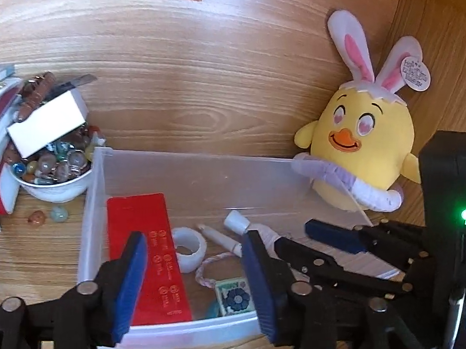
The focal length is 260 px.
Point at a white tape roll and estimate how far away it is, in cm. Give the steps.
Position in the image: (190, 244)
Opposite edges: (186, 227), (196, 269)
Size in the image = √((196 - 186)² + (269 - 227)²) = 43 px
Physical size ≈ 3.8 cm
Distance = focal length × physical size / size in the image = 260 × 3.8 / 43 = 23.0 cm
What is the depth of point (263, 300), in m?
0.08
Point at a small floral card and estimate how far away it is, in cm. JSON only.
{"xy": [234, 298], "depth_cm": 18.2}
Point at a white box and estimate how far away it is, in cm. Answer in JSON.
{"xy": [47, 123], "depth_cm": 20.8}
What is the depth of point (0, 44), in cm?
20.3
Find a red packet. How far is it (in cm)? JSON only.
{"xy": [153, 259], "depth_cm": 19.5}
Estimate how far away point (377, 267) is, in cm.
18.9
